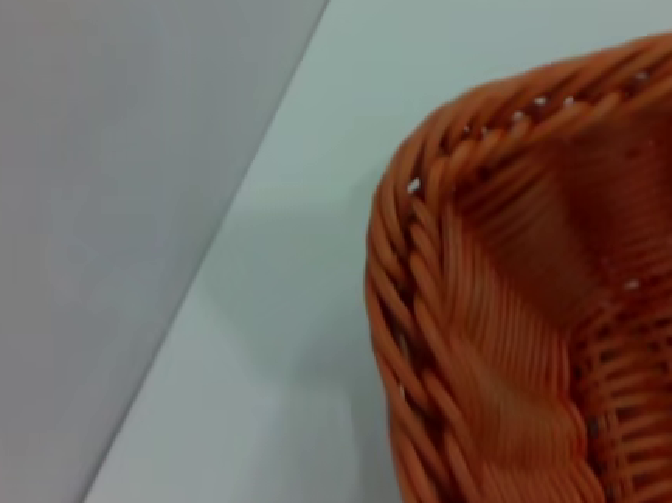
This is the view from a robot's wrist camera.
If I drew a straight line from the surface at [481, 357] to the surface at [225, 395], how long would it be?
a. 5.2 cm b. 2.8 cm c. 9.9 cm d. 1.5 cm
c
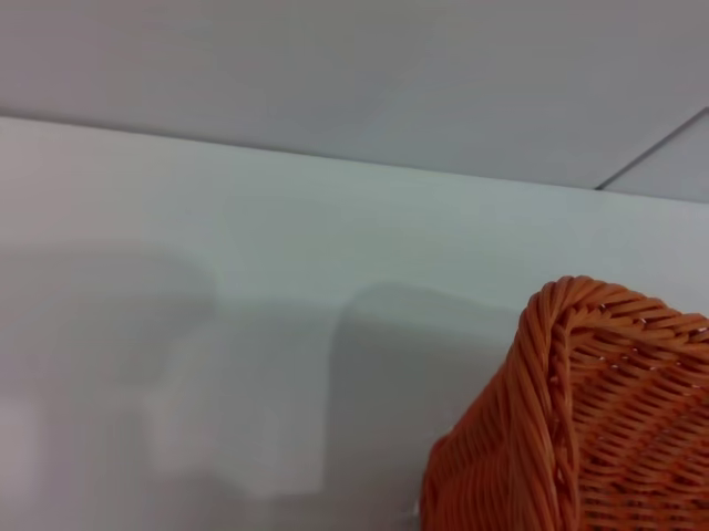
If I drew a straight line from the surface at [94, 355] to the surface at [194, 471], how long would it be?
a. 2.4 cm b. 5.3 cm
b
